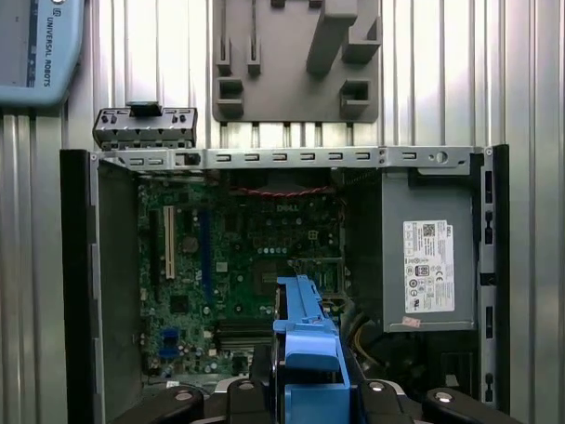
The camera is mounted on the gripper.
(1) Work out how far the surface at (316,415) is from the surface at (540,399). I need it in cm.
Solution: 52 centimeters
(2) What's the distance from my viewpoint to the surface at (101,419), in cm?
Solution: 29 centimeters
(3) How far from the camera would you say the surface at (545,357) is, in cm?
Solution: 48 centimeters
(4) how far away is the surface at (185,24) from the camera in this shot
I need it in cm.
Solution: 46 centimeters
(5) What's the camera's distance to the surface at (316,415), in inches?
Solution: 5 inches
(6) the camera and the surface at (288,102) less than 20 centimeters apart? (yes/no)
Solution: no
